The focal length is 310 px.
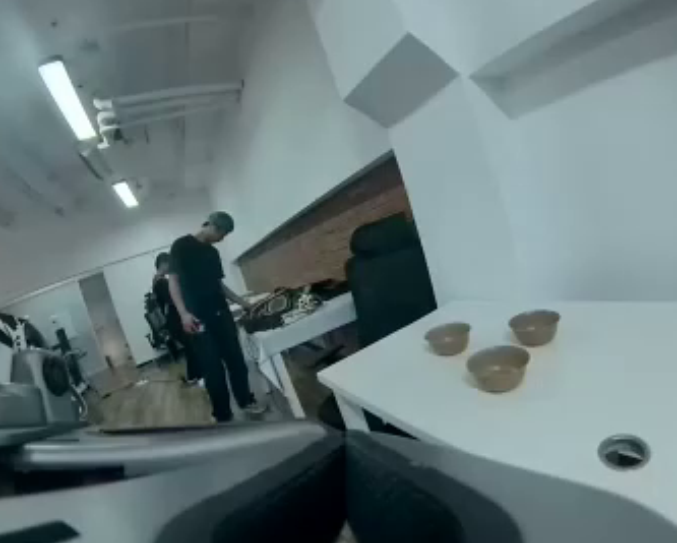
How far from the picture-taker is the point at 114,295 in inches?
187.28

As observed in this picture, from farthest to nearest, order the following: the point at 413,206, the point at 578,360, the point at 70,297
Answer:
1. the point at 70,297
2. the point at 413,206
3. the point at 578,360

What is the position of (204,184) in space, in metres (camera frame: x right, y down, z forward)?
(-2.523, -1.658, 5.426)

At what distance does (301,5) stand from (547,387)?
2.074 m

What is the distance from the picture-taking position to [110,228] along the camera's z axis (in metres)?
4.738

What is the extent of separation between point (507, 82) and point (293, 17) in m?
1.420

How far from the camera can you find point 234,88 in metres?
2.566

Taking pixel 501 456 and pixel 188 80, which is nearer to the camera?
pixel 501 456

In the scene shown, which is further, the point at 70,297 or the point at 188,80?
the point at 70,297

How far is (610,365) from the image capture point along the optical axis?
41.7 centimetres

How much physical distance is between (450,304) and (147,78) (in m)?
3.174

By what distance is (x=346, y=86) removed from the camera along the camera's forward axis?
3.385 ft

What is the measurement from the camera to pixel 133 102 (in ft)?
7.005

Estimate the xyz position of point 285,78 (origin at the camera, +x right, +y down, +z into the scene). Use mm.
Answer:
(-355, -1296, 1859)

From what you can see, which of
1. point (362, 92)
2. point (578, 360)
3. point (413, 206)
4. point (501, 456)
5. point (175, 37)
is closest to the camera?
point (501, 456)

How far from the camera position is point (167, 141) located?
3589 millimetres

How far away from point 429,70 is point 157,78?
279.3 cm

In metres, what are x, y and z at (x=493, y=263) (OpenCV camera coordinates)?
(0.499, -0.029, 0.926)

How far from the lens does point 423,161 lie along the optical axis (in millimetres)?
1058

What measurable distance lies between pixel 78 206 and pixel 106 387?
3.229 meters

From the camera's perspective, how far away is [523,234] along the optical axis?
870mm

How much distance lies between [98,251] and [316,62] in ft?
17.108

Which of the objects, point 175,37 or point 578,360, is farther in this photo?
point 175,37
